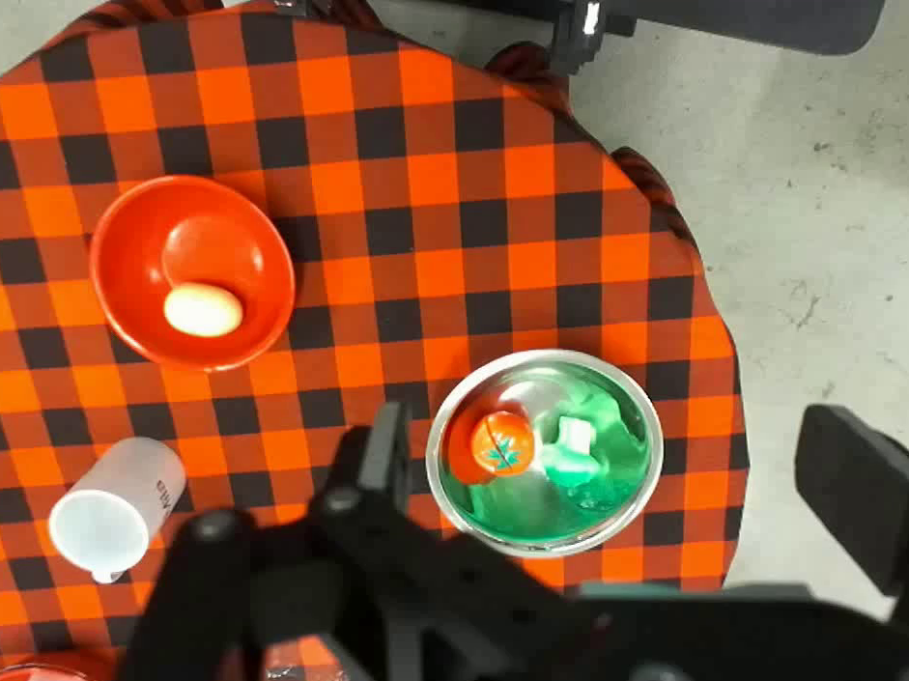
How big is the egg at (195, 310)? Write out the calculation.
Real span ≈ 6.3 cm
Edges: (163, 310), (241, 310)
Apparent span = 241 - 163 = 78 px
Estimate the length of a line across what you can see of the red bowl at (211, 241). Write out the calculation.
Real span ≈ 16.0 cm
Edges: (174, 364), (211, 179)
Apparent span = √((211 - 174)² + (364 - 179)²) = 189 px
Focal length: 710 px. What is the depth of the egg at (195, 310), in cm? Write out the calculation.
Depth = focal length × real span / apparent span = 710 × 6.3 / 78 = 57.3 cm
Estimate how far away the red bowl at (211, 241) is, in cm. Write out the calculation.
Depth = focal length × real span / apparent span = 710 × 16.0 / 189 = 60.1 cm
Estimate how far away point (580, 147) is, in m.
0.59
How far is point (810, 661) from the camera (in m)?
0.09
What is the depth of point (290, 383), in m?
0.66
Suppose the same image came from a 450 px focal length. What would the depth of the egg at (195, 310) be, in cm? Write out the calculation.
Depth = focal length × real span / apparent span = 450 × 6.3 / 78 = 36.3 cm
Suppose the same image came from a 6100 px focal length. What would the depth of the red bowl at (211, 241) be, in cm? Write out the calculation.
Depth = focal length × real span / apparent span = 6100 × 16.0 / 189 = 516.4 cm
